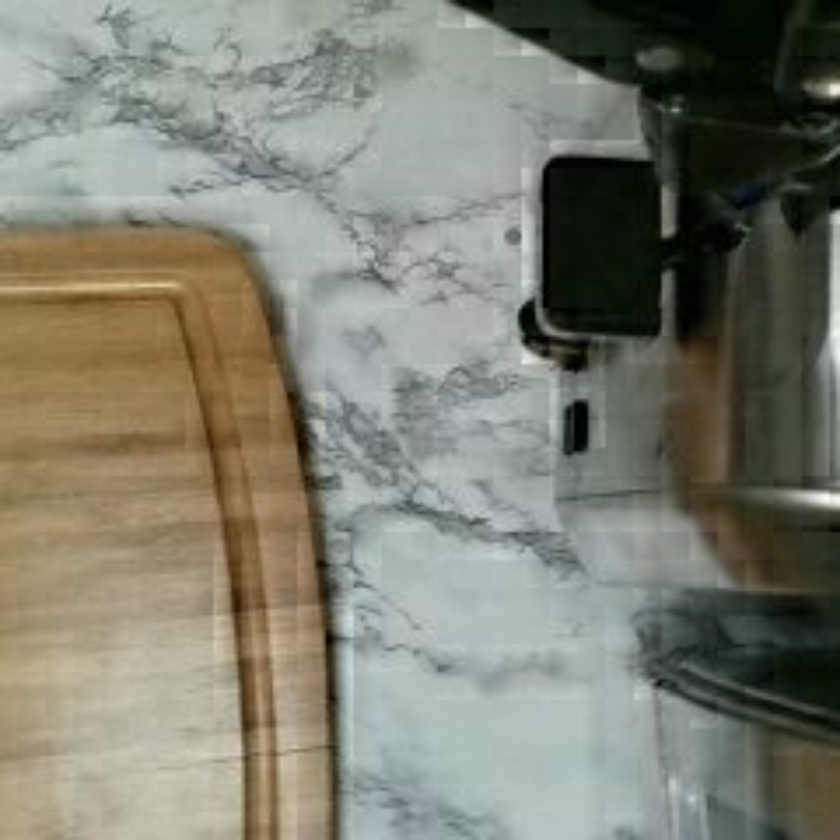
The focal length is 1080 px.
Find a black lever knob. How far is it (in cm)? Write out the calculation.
Pixel: (603, 246)
Opposite edges: (598, 334), (604, 159)
Apparent span = sqrt((604 - 598)^2 + (334 - 159)^2) = 175 px
Actual span ≈ 3.8 cm
Depth = focal length * actual span / apparent span = 1080 * 3.8 / 175 = 23.5 cm
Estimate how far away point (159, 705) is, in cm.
32.8
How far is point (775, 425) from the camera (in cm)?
21.6
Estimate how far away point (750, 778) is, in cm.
26.6
